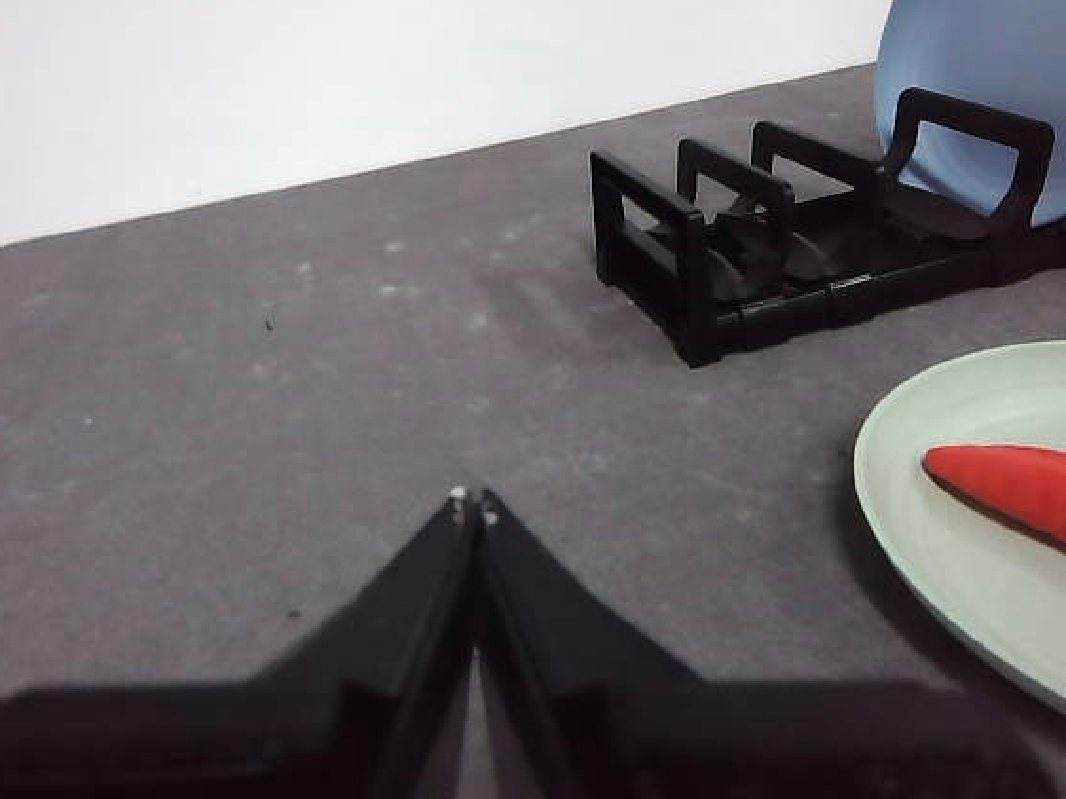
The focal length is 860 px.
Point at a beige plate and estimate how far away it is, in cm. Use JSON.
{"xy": [992, 581], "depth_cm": 28.0}
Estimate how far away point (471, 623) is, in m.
0.117
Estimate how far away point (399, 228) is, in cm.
63.9
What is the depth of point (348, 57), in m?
0.746
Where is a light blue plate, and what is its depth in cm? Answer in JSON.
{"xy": [975, 29], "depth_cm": 50.6}
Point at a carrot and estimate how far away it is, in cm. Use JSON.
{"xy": [1017, 481], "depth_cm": 29.0}
